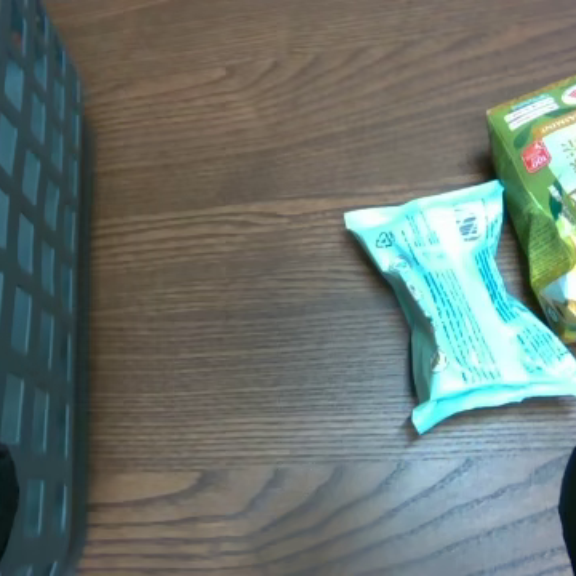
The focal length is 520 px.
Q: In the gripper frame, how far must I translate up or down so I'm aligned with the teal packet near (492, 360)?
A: down by 6.2 cm
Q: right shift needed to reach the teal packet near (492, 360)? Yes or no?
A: yes
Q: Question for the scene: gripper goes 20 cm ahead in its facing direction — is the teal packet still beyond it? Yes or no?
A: no
